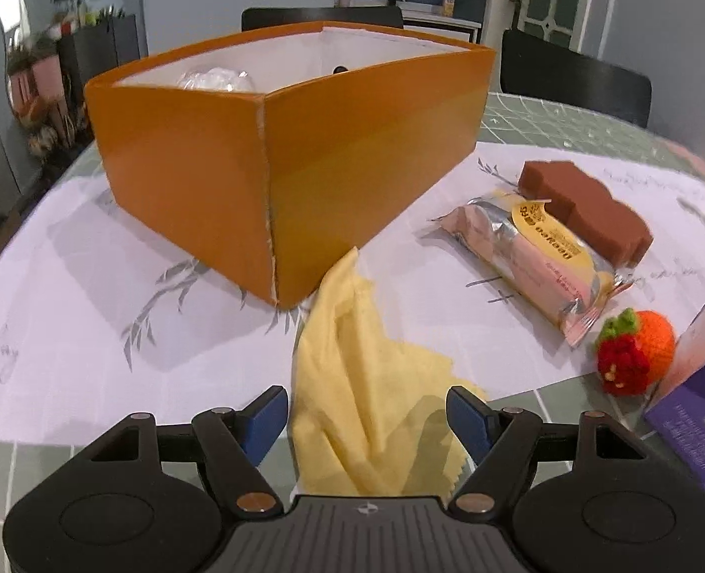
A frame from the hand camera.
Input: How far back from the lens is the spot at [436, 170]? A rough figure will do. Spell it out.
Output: twenty-nine centimetres
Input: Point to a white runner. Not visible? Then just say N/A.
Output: [90, 296]
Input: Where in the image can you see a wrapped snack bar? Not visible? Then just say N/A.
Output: [529, 261]
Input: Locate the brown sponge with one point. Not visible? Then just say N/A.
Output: [585, 207]
